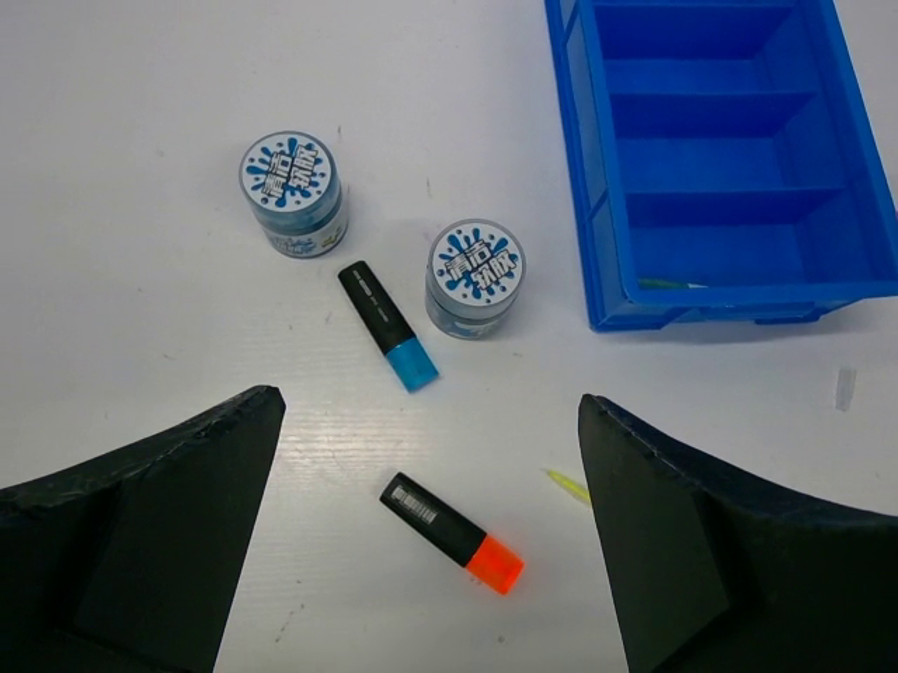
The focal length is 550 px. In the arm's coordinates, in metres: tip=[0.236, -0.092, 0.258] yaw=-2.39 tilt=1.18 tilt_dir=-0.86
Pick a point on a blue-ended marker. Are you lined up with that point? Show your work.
Blue-ended marker: pixel (400, 347)
Spot straight below the gripper: (407, 467)
Gap right in the picture: about -0.008 m
Gap up in the picture: about 0.083 m
Picture right, in the arm's axes = (cos(yaw), sin(yaw)) = (cos(-2.39), sin(-2.39)) = (-0.731, -0.683)
Picture up, in the arm's axes = (-sin(yaw), cos(yaw)) = (0.683, -0.731)
Move = gap right * picture right + gap up * picture up = -0.008 * (-0.731, -0.683) + 0.083 * (0.683, -0.731) = (0.063, -0.055) m
Goal = tip + move = (0.236, -0.092) + (0.063, -0.055) = (0.299, -0.147) m
Length of the move = sqrt(0.063^2 + (-0.055)^2) = 0.084 m
Lined up (within 0.02 m)? 0.084 >= 0.02, so no
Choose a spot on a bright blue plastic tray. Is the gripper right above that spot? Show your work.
Bright blue plastic tray: pixel (727, 178)
Spot straight below the gripper: (407, 467)
Gap right in the picture: about 0.261 m
Gap up in the picture: about 0.239 m
Picture right, in the arm's axes = (cos(yaw), sin(yaw)) = (cos(-2.39), sin(-2.39)) = (-0.731, -0.683)
Picture up, in the arm's axes = (-sin(yaw), cos(yaw)) = (0.683, -0.731)
Move = gap right * picture right + gap up * picture up = 0.261 * (-0.731, -0.683) + 0.239 * (0.683, -0.731) = (-0.028, -0.353) m
Goal = tip + move = (0.236, -0.092) + (-0.028, -0.353) = (0.208, -0.445) m
Length of the move = sqrt((-0.028)^2 + (-0.353)^2) = 0.354 m
Lined up (within 0.02 m)? 0.354 >= 0.02, so no
